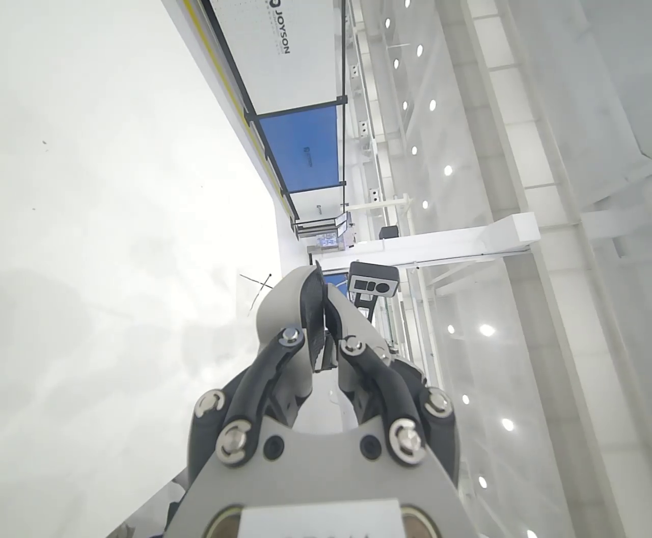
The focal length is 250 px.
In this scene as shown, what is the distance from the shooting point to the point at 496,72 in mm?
2924

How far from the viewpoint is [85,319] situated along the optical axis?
0.550 feet

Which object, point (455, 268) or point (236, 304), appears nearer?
point (236, 304)

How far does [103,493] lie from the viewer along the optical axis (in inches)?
6.22

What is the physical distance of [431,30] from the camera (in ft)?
13.131

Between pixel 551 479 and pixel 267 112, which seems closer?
pixel 267 112

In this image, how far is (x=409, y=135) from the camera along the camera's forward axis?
493.6cm

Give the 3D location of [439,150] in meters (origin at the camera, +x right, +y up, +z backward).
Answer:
(2.134, 2.405, -4.120)

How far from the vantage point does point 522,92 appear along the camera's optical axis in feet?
9.307

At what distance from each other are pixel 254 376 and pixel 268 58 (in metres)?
2.360

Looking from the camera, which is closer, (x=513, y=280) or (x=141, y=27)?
(x=141, y=27)

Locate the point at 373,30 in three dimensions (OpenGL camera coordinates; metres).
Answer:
(1.153, 5.652, -5.018)

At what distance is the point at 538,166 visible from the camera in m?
2.690

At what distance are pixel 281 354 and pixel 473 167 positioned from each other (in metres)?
4.501

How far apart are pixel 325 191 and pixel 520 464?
469.4cm

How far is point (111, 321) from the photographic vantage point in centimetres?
18.8

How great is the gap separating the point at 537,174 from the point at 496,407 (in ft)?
10.612

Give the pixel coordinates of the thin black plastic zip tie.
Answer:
[264, 284]
